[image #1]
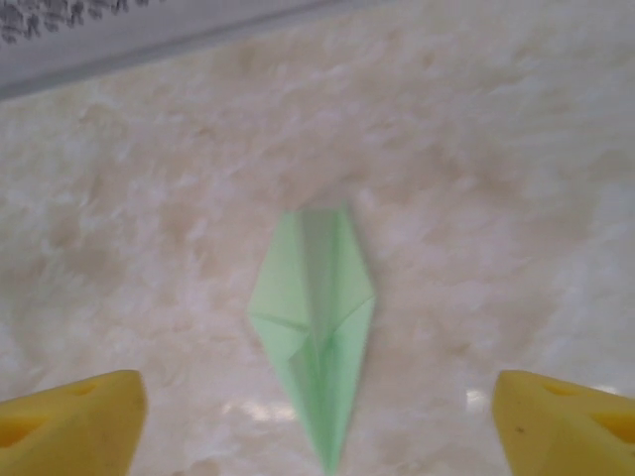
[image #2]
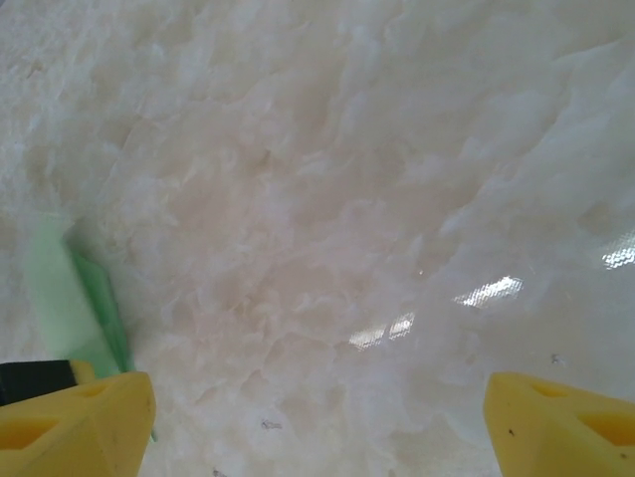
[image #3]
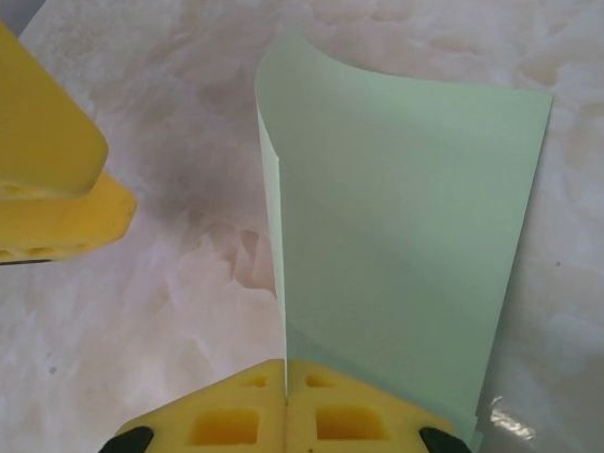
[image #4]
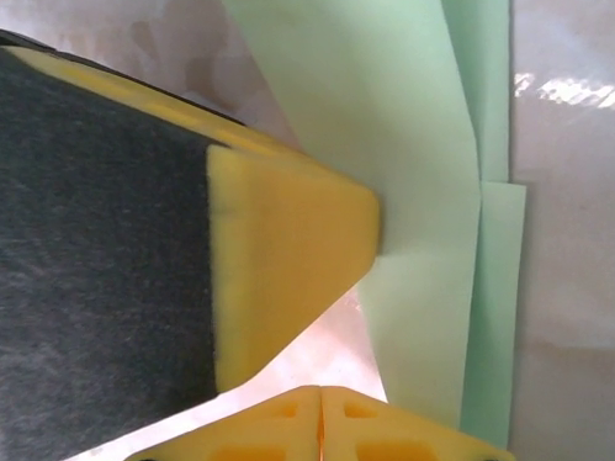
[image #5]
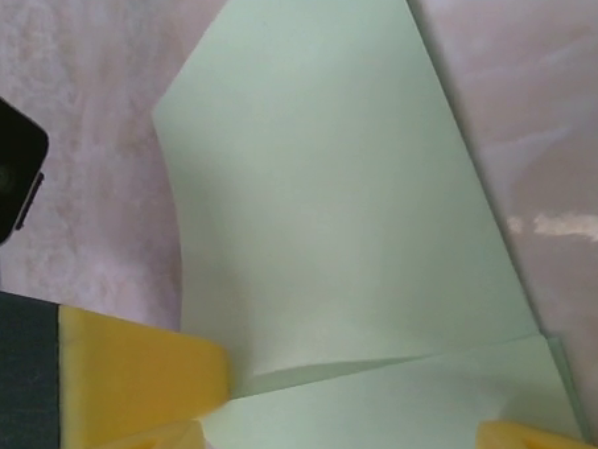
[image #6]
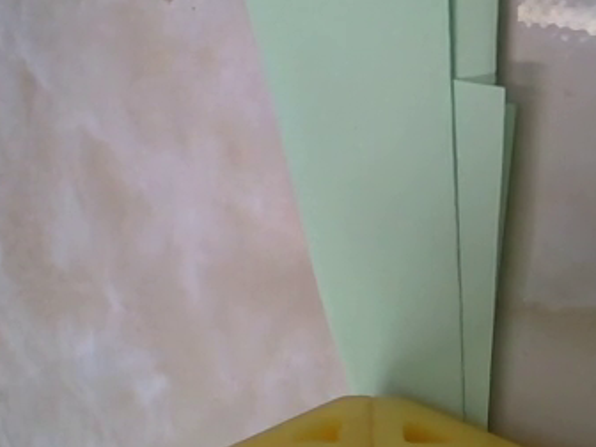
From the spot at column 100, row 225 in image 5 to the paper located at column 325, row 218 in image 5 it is 184 mm.
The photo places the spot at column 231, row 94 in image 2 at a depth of 255 mm.
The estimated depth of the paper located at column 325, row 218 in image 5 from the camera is 129 mm.
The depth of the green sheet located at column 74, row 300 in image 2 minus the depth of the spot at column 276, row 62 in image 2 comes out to 79 mm.
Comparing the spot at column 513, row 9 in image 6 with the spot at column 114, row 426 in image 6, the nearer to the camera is the spot at column 513, row 9 in image 6.
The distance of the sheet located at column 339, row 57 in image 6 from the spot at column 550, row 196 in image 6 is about 31 mm.
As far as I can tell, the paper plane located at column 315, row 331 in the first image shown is 303 mm from the camera.
